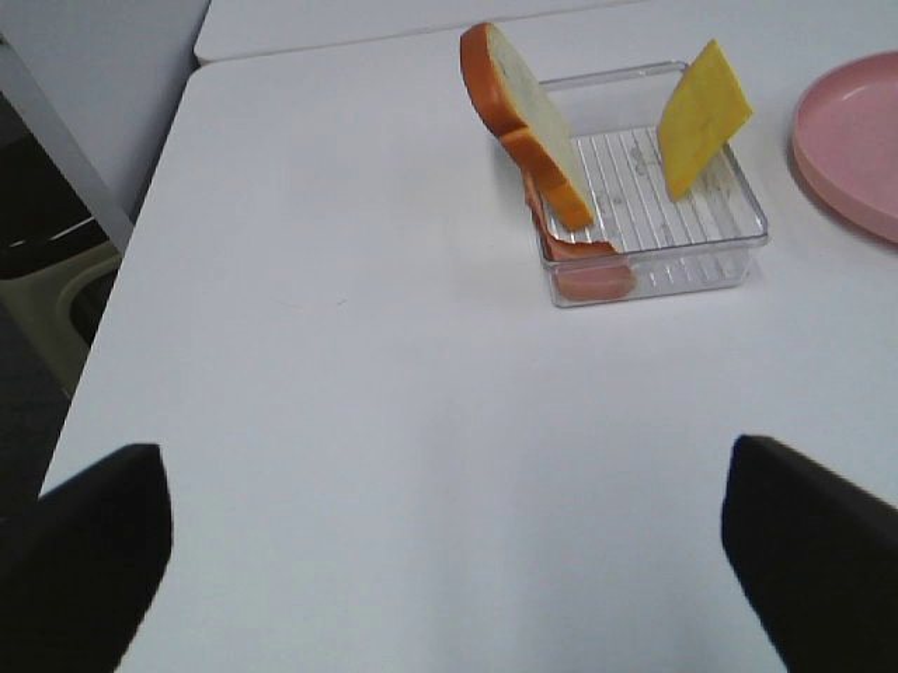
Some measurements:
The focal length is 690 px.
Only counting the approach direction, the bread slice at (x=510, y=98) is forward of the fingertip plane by 32 centimeters.
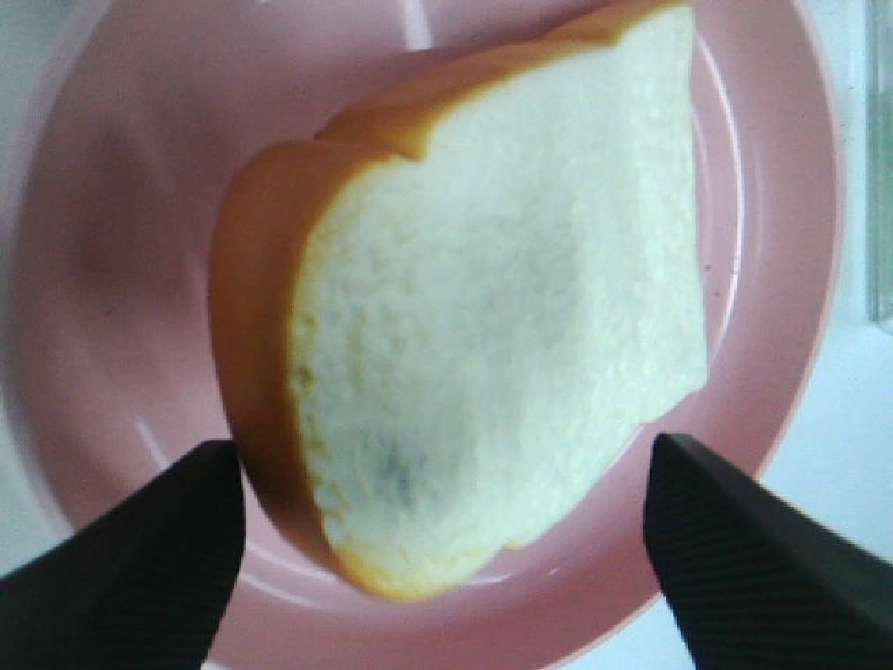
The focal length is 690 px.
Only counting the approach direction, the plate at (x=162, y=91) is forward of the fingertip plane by 4 centimeters.
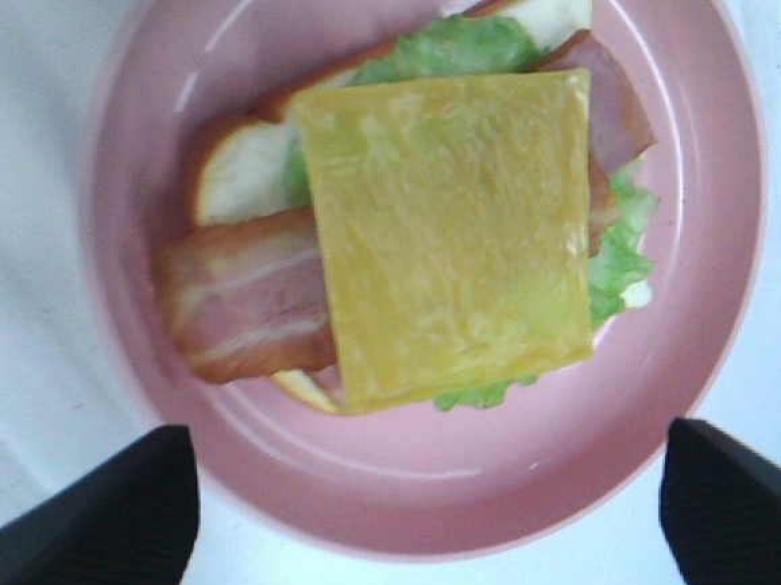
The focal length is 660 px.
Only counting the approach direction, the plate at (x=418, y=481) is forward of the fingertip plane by 9 centimeters.
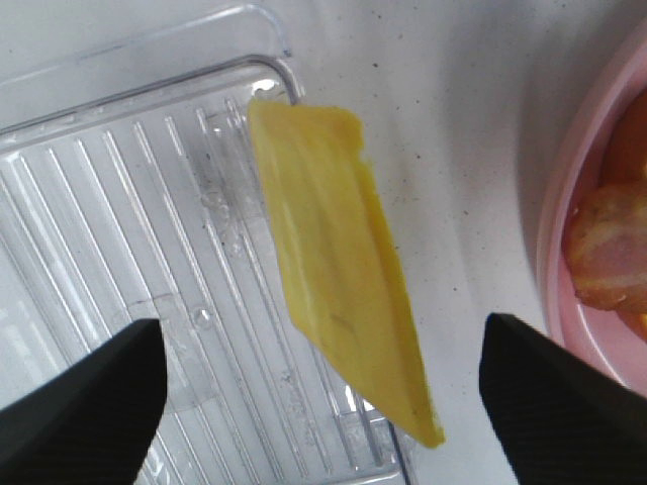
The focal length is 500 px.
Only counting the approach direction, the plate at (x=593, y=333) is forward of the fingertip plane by 4 centimeters.
